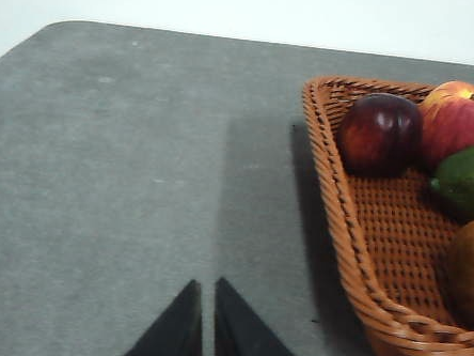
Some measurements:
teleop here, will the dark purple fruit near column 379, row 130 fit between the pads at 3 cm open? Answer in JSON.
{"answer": false}
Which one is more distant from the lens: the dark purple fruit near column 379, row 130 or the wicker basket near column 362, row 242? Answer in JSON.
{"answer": "dark purple fruit"}
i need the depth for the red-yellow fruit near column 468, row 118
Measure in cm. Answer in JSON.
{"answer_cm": 35.7}
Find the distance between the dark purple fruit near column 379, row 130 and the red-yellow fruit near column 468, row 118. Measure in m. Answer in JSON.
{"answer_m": 0.064}
